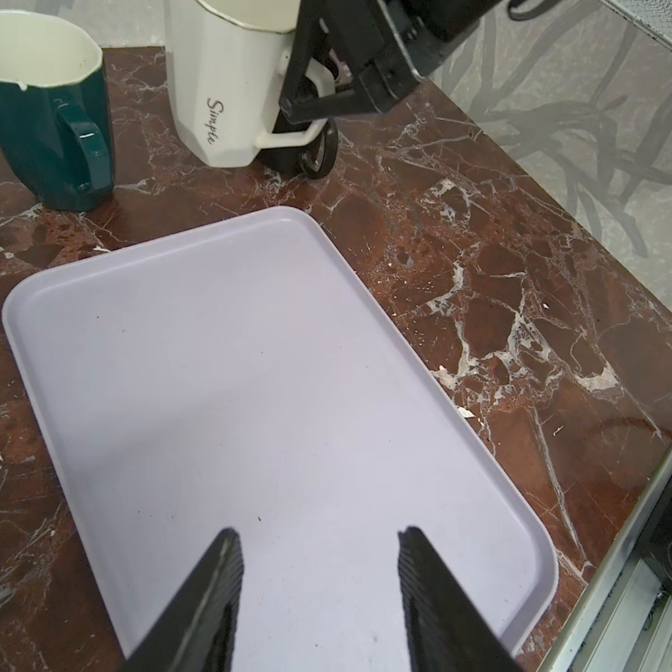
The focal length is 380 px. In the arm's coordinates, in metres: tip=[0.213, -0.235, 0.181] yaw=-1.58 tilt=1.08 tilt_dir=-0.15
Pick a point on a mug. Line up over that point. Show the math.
Mug: pixel (228, 87)
Going straight down, the gripper lands at: (243, 585)
Offset right in the image ≈ -0.053 m
Offset up in the image ≈ 0.266 m
Image right, in the arm's axes = (cos(yaw), sin(yaw)) = (cos(-1.58), sin(-1.58)) = (-0.009, -1.000)
Image up, in the arm's axes = (-sin(yaw), cos(yaw)) = (1.000, -0.009)
Move = offset right · image right + offset up · image up = -0.053 · (-0.009, -1.000) + 0.266 · (1.000, -0.009) = (0.266, 0.051) m
New position = tip + move = (0.213, -0.235) + (0.266, 0.051) = (0.479, -0.184) m
Distance to move = √(0.266² + 0.051²) = 0.271 m
Lined up before the move (within 0.02 m)? 0.271 ≥ 0.02, so no
